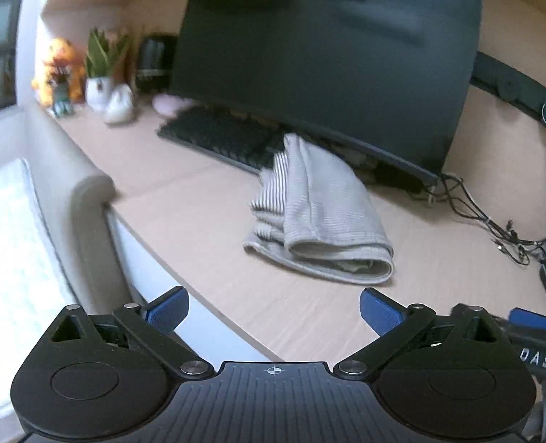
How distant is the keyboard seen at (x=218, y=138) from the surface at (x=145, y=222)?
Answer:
265 millimeters.
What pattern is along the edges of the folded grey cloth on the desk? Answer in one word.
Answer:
Stripes
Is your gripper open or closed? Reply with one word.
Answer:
Open
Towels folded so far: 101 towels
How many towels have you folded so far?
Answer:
I have folded 101 towels so far.
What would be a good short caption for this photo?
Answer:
Grey cloth on a desk by a monitor
